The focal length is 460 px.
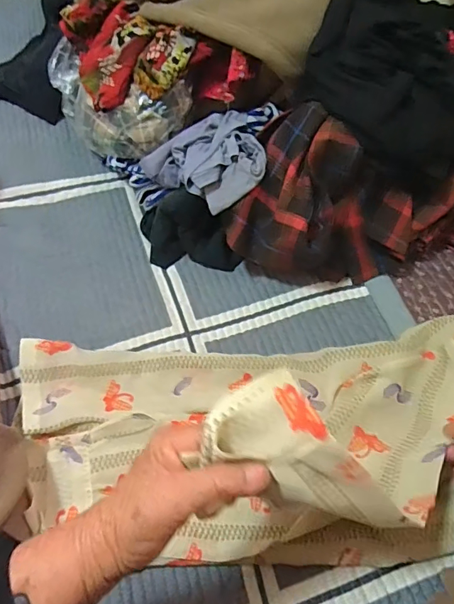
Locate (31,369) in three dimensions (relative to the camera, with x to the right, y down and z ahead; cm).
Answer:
(-23.9, 8.3, 55.9)

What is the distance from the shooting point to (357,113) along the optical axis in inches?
22.10

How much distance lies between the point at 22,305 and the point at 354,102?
51.1 centimetres

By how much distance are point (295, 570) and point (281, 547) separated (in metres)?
0.025

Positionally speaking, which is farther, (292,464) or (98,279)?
(98,279)

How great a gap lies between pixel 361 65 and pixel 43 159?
0.538 metres

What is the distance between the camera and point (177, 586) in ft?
1.524

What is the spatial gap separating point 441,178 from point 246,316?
1.041 ft

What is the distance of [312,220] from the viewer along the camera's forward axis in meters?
0.570

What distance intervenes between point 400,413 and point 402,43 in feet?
1.430

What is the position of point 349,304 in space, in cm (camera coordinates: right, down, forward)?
(16.7, 0.3, 62.7)

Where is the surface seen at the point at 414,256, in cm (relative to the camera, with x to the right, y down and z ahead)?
(27.0, -6.6, 66.0)

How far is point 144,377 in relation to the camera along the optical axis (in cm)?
57.1

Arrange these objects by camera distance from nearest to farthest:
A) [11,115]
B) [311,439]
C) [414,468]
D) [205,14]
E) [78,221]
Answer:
1. [311,439]
2. [414,468]
3. [205,14]
4. [78,221]
5. [11,115]

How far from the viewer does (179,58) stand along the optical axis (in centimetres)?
61.1

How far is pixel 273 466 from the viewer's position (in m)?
0.293

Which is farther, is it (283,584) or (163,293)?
(163,293)

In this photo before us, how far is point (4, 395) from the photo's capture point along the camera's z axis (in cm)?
57.0

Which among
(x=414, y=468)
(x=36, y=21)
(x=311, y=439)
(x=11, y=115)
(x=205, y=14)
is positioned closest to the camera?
(x=311, y=439)

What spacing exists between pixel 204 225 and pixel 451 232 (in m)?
0.358

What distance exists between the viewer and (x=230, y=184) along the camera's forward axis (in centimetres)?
59.6

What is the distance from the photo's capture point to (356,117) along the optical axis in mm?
563

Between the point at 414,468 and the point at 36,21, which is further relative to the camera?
the point at 36,21
